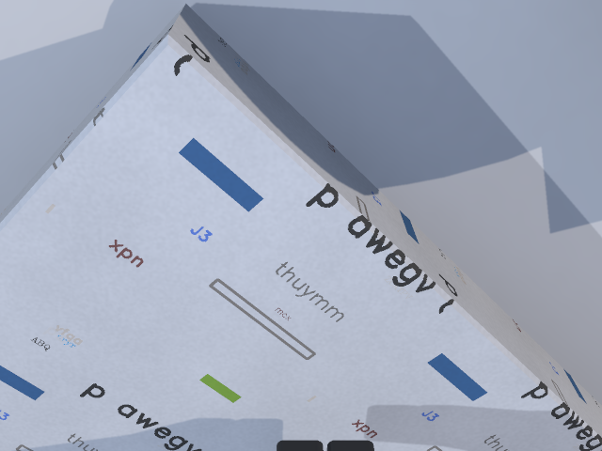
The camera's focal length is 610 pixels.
[request] Can you tell how far the box near x=216, y=298 is from the camera? I need it in centimetres. Roughly is fine.
[reply] 10 cm.
[request] So how far away from us is the point at x=0, y=406 in this picture? I need it in centimetres. Roughly is fine.
[reply] 11 cm.
[request] distance camera the point at x=25, y=412
I need it in centimetres. Roughly is fine.
[reply] 11 cm.
[request] How far does the point at x=380, y=37 lie from the point of view of this shot? I need it in centimetres. Roughly is fine.
[reply] 10 cm.
[request] Quick one: depth of the point at x=126, y=166? I need it in centimetres. Roughly is fine.
[reply] 9 cm.
[request] Does the point at x=179, y=186 lie beyond 6 cm of the camera? Write 1 for yes and 0 for no.
[reply] 1
